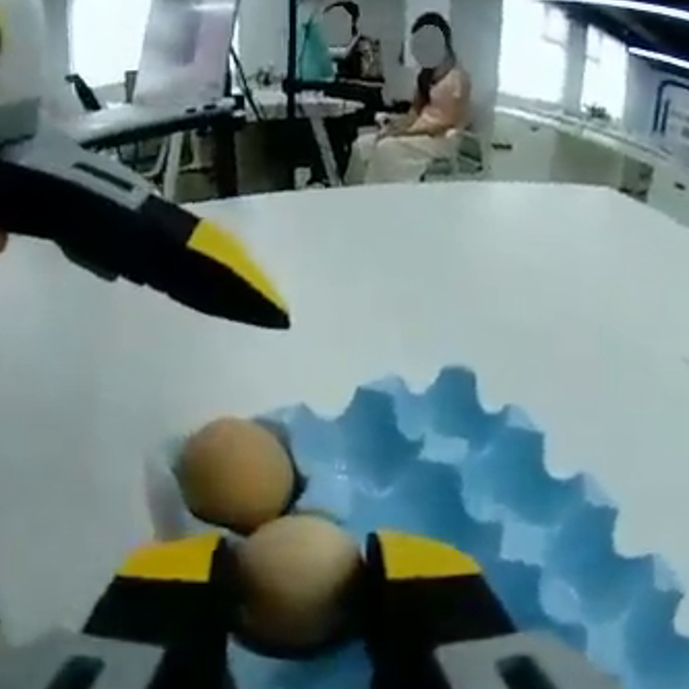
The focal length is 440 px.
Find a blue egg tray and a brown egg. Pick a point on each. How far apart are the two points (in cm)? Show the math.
Blue egg tray: pixel (431, 464), depth: about 15.1 cm
Brown egg: pixel (234, 468), depth: about 13.5 cm
Difference across the image: about 7.0 cm
Depth difference = 15.1 - 13.5 = 1.6 cm
Distance = sqrt(difference across the image^2 + depth difference^2) = sqrt(7.0^2 + 1.6^2) = 7.2 cm
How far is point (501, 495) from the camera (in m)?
0.158
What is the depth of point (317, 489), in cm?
14.2
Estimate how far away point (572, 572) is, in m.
0.123
